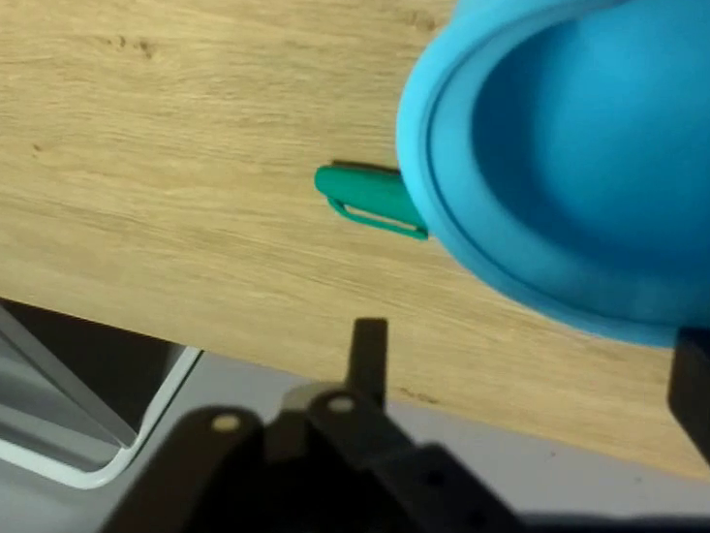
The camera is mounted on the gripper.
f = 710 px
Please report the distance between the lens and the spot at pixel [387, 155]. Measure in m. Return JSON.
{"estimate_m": 0.29}
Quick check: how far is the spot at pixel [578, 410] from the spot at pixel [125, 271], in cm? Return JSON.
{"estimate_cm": 30}
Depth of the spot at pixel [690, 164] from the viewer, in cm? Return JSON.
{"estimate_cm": 16}
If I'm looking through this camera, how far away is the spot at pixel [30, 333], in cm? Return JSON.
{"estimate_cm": 79}
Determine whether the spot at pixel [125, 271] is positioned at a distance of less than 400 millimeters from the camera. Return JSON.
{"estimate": false}
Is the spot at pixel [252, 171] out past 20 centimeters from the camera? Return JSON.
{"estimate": true}
